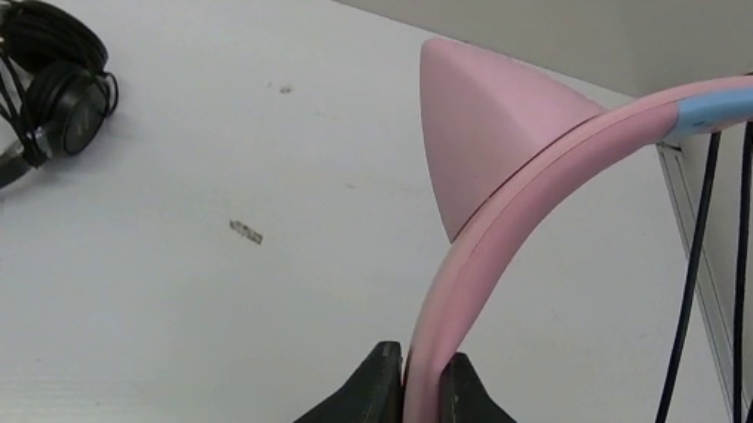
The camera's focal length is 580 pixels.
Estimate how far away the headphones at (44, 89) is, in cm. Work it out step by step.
Real size ≈ 11.7 cm
Opposite edges: (44, 3), (44, 162)
Apparent size = 162 − 3 = 159 px
Distance = focal length × real size ÷ apparent size = 580 × 11.7 ÷ 159 = 42.7 cm
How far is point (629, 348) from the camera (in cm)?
64.8
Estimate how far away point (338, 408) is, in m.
0.100
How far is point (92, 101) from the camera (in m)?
0.441
